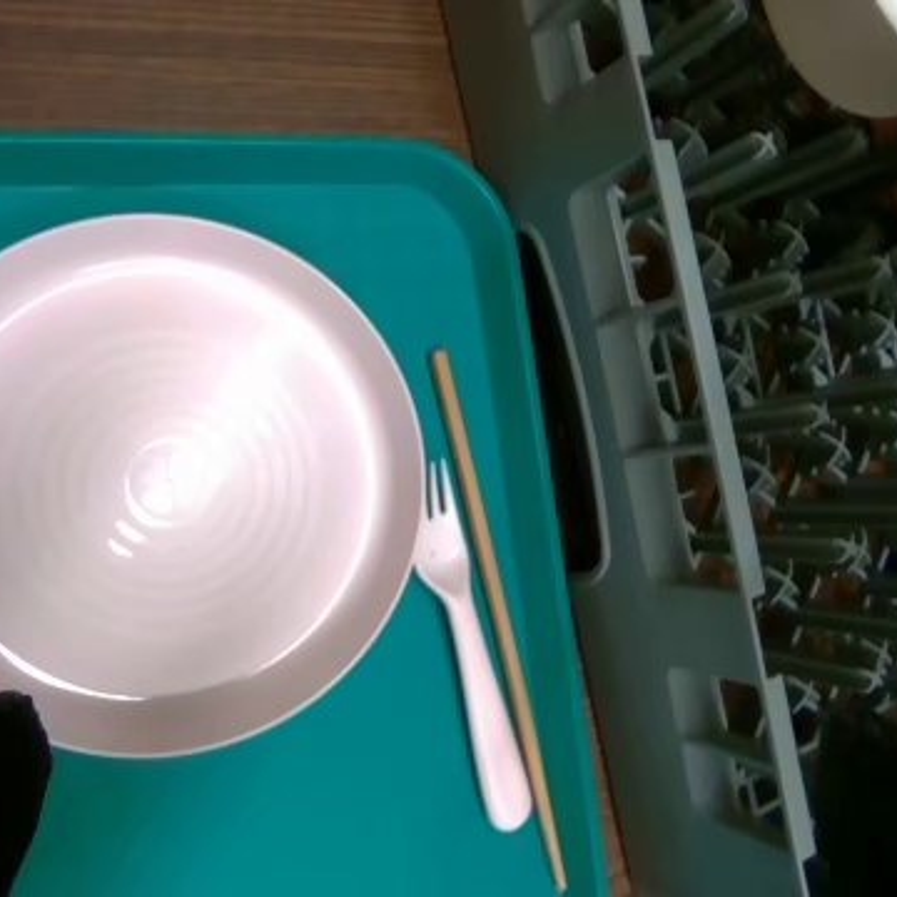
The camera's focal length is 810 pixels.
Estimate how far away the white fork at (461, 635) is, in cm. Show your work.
True size ≈ 14.5 cm
Edge pixels: (426, 496), (511, 832)
Apparent size = √((511 − 426)² + (832 − 496)²) = 347 px
Distance = focal length × true size ÷ apparent size = 810 × 14.5 ÷ 347 = 33.8 cm
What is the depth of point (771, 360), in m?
0.400
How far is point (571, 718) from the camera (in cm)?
34.7
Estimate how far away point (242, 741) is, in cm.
28.2
